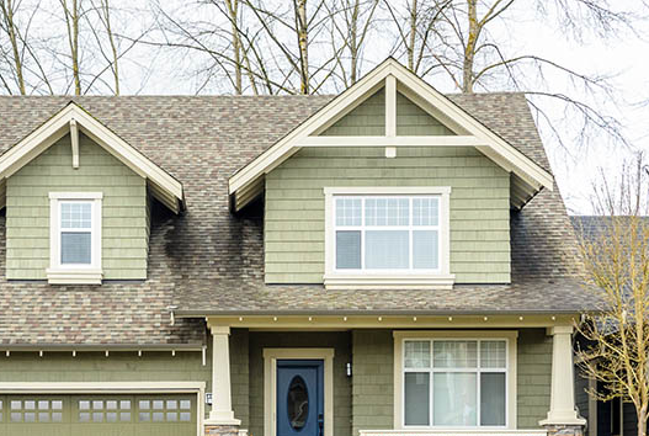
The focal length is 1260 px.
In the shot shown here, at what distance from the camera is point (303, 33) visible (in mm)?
32548

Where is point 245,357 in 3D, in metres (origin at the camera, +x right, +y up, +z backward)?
(-1.31, -2.33, -20.86)

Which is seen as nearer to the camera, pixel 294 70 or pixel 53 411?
pixel 53 411

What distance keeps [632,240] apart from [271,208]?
233 inches

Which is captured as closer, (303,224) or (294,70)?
(303,224)

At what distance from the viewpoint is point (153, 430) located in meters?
20.5

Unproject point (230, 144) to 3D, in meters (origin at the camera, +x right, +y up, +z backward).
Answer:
(-1.81, 1.42, -24.29)

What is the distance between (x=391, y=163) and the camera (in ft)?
69.8

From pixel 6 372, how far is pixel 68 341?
124cm

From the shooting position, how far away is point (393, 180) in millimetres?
21283

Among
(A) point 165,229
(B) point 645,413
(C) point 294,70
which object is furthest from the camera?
(C) point 294,70

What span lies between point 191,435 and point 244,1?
48.9 feet

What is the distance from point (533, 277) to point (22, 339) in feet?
28.2

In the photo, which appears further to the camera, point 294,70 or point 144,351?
point 294,70

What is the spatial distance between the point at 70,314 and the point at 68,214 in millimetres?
1836

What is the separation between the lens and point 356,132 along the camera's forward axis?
2125cm

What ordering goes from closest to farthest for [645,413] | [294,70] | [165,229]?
[645,413]
[165,229]
[294,70]

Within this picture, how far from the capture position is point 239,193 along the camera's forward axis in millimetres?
21465

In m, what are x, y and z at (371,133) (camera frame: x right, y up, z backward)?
(0.79, 1.42, -21.26)

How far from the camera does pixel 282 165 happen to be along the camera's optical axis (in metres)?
21.2

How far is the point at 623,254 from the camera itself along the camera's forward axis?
19261 mm

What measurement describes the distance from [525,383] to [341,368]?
307 cm

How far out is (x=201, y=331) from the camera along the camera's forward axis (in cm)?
2035
